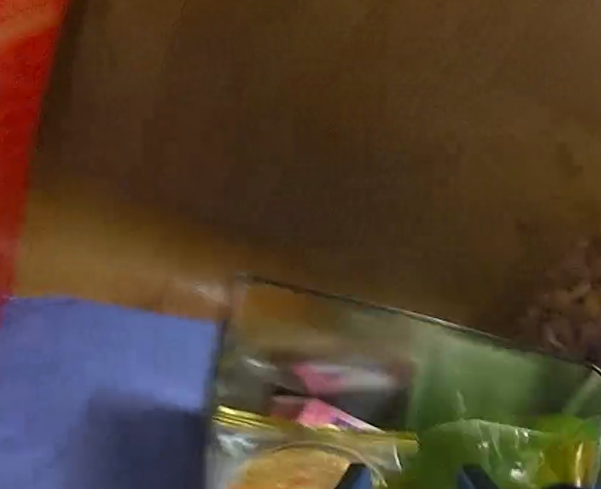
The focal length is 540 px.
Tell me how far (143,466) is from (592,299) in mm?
278

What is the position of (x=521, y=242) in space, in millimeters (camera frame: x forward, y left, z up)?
(365, -156, 5)

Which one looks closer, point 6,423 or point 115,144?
point 6,423

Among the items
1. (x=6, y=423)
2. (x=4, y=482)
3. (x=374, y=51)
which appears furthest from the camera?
(x=374, y=51)

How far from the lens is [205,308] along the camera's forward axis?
328 millimetres

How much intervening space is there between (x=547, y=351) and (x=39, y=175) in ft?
1.02

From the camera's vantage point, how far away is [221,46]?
0.925ft

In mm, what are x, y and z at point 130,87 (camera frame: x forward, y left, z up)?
(288, 98, 90)

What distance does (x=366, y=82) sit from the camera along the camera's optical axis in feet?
0.98

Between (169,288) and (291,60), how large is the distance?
0.502 feet

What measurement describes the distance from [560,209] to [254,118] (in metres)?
0.22

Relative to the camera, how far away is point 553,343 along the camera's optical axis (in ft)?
1.08

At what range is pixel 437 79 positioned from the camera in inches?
11.70

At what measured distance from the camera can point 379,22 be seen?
278mm

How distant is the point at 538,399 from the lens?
0.27 metres

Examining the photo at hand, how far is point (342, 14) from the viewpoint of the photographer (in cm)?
27.6
